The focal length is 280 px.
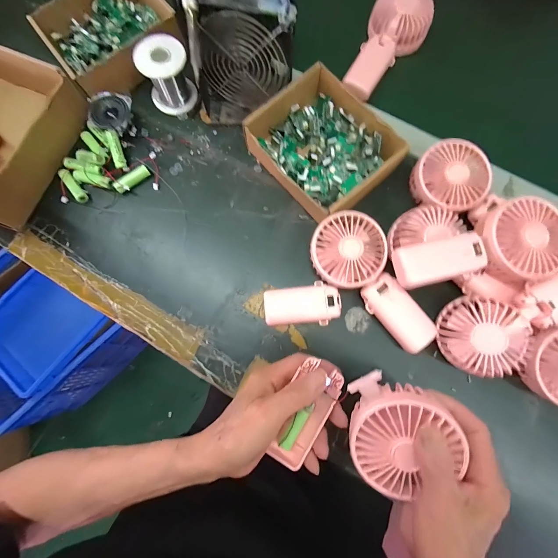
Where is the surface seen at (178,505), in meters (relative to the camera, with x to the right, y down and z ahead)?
(-0.110, 0.248, 0.305)

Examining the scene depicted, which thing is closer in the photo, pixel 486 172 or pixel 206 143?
pixel 486 172

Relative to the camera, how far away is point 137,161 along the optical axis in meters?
0.39

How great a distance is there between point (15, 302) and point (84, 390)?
32.9 cm

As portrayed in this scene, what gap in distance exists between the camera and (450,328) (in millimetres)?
322

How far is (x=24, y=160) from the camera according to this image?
1.109 feet

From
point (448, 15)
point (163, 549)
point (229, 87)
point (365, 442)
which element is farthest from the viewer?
point (448, 15)

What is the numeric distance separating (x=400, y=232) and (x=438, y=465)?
238mm

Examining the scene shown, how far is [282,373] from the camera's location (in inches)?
10.41

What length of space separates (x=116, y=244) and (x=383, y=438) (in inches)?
15.17

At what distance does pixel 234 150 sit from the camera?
1.310ft

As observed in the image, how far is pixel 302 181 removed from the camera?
0.37 m

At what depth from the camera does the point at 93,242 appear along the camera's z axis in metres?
0.38

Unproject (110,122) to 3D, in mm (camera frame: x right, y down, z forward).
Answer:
(-235, -219, 389)

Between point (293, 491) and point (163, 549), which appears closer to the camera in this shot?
point (163, 549)

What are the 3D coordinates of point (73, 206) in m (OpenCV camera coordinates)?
(-0.284, -0.100, 0.384)

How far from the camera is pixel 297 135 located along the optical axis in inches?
15.29

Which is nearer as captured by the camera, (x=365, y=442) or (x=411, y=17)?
(x=365, y=442)

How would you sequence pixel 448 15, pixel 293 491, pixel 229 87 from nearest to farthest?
pixel 293 491 → pixel 229 87 → pixel 448 15

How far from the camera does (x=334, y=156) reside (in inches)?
14.38

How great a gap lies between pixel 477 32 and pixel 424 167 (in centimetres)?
54.5

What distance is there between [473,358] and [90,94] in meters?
0.59

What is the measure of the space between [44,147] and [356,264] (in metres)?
0.42
